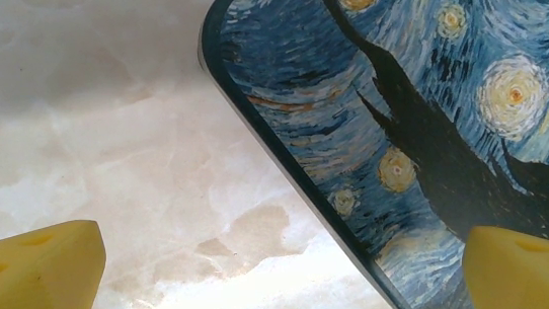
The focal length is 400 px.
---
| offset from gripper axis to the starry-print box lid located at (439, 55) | 40 mm right, 37 mm up |
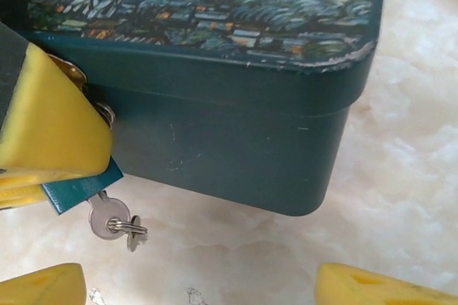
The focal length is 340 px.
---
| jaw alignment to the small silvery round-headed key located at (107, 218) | 31 mm left, 5 mm up |
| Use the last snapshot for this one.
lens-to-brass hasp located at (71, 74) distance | 102 mm |
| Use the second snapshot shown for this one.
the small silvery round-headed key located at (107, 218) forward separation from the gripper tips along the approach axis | 22 mm |
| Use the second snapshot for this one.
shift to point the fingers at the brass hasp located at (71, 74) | 39 mm left, 50 mm up |
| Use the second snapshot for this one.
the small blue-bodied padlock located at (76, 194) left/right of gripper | Left |
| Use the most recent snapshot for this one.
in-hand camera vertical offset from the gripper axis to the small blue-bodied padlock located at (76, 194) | 16 mm up |
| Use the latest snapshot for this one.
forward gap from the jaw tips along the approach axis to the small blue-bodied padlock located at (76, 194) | 20 mm |
